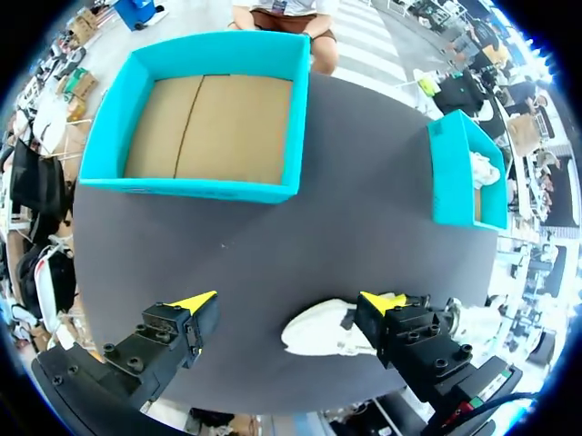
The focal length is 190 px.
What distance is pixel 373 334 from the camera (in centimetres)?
8.2

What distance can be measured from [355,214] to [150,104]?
1.764 ft

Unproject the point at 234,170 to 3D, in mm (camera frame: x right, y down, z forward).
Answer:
(-102, -97, 339)

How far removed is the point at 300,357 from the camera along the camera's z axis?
37.4 cm

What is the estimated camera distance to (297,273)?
366 millimetres

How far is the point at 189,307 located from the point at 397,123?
551 mm

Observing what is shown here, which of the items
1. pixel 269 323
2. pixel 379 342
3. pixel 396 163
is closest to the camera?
pixel 379 342

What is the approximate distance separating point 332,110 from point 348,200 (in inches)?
8.11

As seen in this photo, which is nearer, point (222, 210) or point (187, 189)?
point (187, 189)

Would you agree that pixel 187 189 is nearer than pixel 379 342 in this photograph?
No

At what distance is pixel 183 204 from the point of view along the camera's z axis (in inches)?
12.95

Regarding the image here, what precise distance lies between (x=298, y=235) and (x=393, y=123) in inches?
14.83

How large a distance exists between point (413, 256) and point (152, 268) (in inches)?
23.92

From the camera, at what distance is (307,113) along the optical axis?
360mm

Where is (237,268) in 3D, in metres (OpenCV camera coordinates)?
(-0.097, 0.087, 0.349)

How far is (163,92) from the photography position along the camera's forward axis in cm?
30.3

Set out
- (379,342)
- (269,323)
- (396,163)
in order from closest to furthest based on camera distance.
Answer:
(379,342) < (269,323) < (396,163)

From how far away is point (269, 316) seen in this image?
1.182ft

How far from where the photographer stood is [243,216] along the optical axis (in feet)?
1.141

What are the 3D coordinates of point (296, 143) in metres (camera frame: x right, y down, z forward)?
(0.009, -0.096, 0.219)

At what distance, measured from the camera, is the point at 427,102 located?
0.858m

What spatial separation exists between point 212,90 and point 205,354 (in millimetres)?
598

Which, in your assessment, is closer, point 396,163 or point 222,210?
point 222,210
